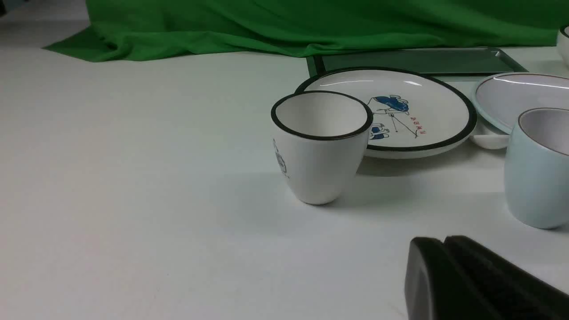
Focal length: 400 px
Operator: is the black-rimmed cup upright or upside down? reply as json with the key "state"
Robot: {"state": "upright"}
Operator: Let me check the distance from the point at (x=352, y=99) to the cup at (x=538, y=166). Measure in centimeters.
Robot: 13.8 centimeters.
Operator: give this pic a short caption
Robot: cups and plates on a white table
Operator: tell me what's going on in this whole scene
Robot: a white table has some cups and plates on it, mostly gathered toward the right side. green fabric runs along the back, and a dark gripper pokes in from the bottom right corner.
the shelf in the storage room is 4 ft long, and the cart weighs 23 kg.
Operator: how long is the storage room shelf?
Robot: 4 ft
